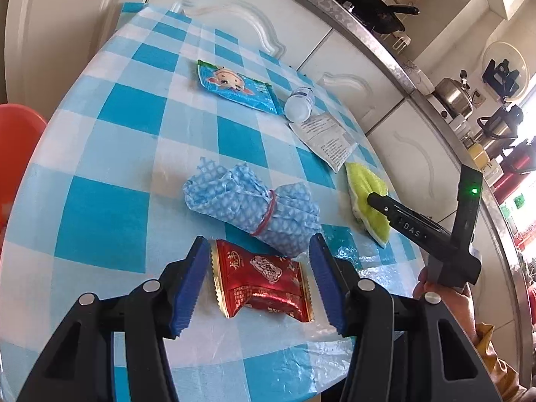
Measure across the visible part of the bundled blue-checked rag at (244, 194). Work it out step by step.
True size ≈ 10.1 cm
Opposite edges: (196, 171), (320, 232)
Size in the image = √((320 - 196)² + (232 - 171)²) = 138 px
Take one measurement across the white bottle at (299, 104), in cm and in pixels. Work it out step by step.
True size ≈ 3.8 cm
Opposite edges: (286, 101), (312, 108)
Size in the image = √((312 - 286)² + (108 - 101)²) = 27 px
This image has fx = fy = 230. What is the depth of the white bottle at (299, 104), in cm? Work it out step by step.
Distance from the camera = focal length × true size / size in the image = 230 × 3.8 / 27 = 32.4 cm
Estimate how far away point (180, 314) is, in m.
0.071
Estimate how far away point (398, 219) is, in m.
0.212
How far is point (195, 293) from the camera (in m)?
0.091
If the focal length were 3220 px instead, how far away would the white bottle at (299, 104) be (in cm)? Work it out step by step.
Distance from the camera = focal length × true size / size in the image = 3220 × 3.8 / 27 = 453.2 cm
